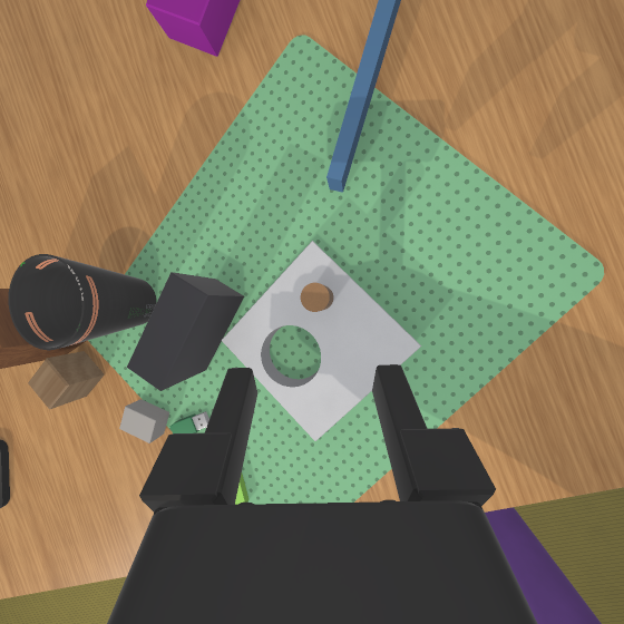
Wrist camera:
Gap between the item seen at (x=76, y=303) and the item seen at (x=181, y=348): 31 mm
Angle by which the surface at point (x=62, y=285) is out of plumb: 8 degrees
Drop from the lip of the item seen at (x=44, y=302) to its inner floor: 64 mm
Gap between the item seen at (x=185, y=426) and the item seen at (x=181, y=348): 36 mm
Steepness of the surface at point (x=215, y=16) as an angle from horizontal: 90 degrees
